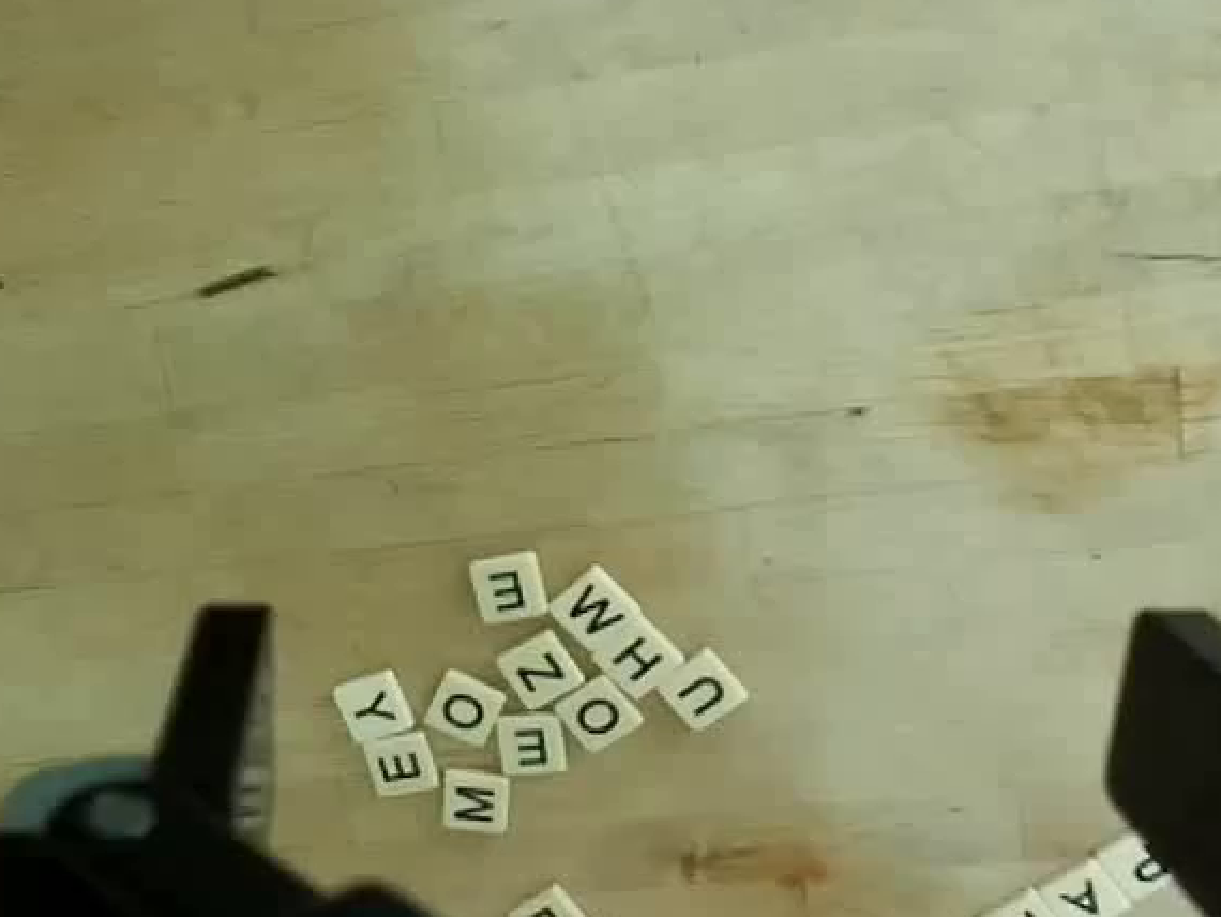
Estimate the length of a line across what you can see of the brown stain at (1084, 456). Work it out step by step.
True span ≈ 3.4 cm
Edges: (1082, 376), (1086, 506)
Span in pixels = √((1086 − 1082)² + (506 − 376)²) = 130 px
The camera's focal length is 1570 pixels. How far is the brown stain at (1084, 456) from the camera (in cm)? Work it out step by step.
Distance from the camera = focal length × true span ÷ span in pixels = 1570 × 3.4 ÷ 130 = 41.1 cm
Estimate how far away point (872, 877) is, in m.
0.452
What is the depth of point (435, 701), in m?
0.449
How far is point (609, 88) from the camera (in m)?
0.387
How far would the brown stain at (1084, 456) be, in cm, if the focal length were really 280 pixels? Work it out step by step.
Distance from the camera = focal length × true span ÷ span in pixels = 280 × 3.4 ÷ 130 = 7.3 cm
